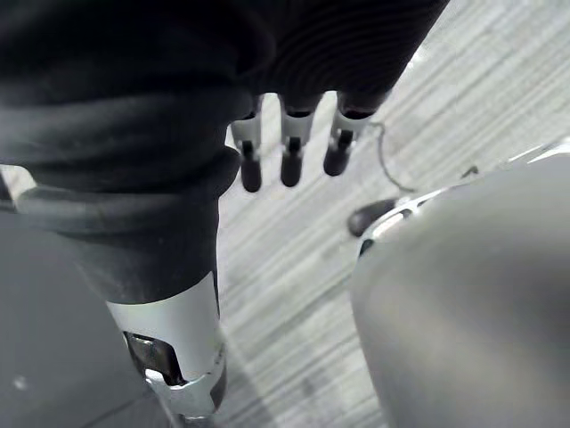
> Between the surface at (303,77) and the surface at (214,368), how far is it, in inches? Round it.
Roughly 4 in.
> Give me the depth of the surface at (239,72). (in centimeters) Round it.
Around 6 cm.
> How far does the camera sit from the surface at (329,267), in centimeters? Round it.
That's 57 cm.
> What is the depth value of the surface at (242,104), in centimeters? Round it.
It's about 6 cm away.
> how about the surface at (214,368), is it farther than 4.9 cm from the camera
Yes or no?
yes
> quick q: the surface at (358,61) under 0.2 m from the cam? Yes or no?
yes
